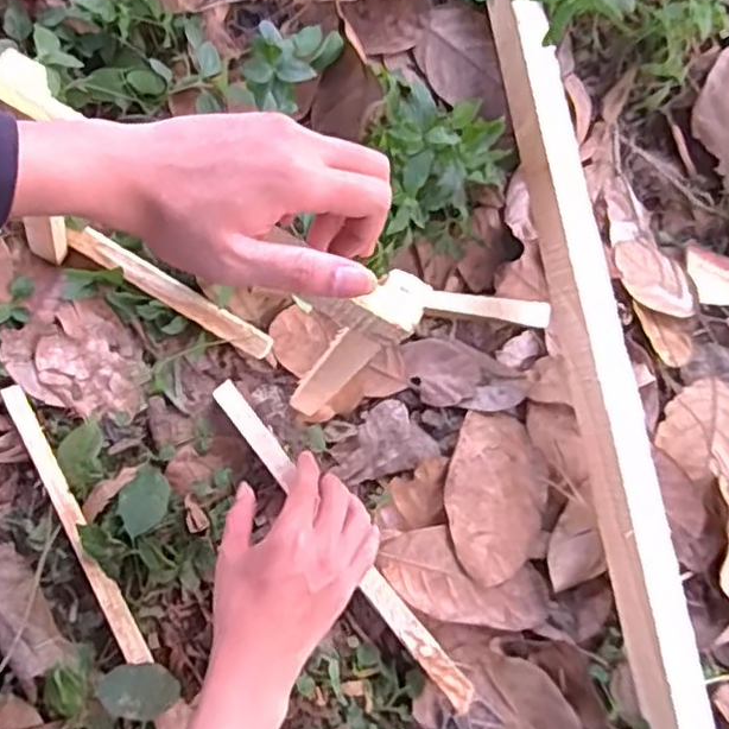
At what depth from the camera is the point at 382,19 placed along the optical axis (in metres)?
0.629

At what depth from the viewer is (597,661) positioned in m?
0.604

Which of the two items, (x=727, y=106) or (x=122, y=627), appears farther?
(x=727, y=106)

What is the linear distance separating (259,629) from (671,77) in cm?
55.5

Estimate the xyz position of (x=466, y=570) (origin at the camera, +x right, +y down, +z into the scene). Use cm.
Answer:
(7.2, 15.5, 61.8)

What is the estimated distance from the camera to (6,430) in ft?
1.827

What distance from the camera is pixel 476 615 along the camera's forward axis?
619 mm

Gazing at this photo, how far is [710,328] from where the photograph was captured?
0.705 metres

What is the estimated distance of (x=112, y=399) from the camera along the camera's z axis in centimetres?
58.7

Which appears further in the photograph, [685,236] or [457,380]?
[685,236]

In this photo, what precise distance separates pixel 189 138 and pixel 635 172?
1.626 feet

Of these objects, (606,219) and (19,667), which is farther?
(606,219)

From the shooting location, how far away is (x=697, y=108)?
0.688 meters

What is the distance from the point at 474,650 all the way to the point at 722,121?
49.1 cm

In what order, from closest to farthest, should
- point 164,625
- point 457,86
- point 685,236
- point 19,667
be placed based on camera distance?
point 19,667 → point 164,625 → point 457,86 → point 685,236

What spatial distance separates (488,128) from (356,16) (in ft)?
0.549

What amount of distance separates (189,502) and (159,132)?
0.326m

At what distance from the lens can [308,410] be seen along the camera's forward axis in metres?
0.610

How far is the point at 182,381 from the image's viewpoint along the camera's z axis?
23.95 inches

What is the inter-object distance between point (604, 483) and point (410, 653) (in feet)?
0.636

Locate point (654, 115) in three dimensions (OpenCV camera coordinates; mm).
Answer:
(256, -230, 703)

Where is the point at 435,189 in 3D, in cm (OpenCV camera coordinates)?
(5.2, -14.2, 59.5)

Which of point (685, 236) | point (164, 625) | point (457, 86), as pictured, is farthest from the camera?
point (685, 236)
